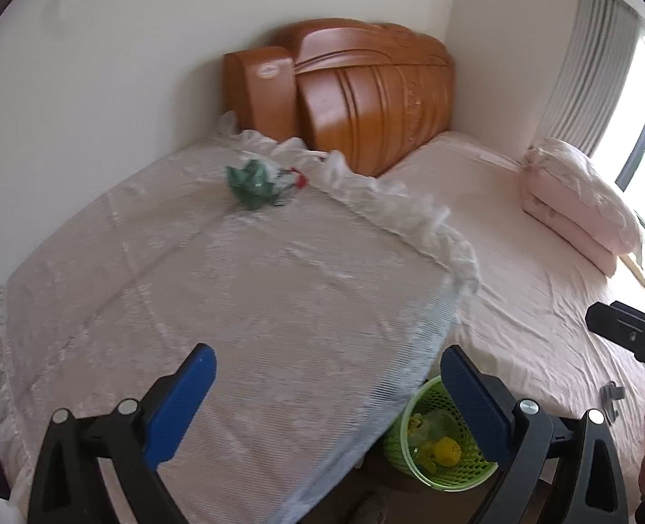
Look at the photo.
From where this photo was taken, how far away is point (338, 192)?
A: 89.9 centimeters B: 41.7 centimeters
B
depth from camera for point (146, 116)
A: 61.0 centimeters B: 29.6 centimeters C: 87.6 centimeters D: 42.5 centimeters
D
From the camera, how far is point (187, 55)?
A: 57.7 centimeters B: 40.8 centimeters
B
